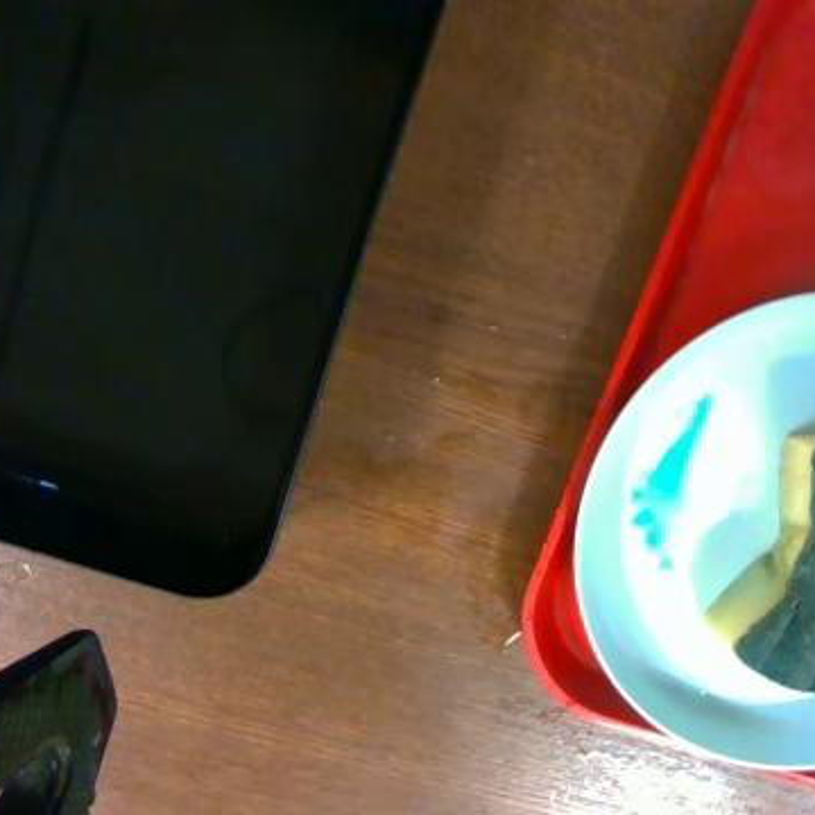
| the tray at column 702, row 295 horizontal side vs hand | right |
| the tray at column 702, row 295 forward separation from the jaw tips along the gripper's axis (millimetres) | 193 |
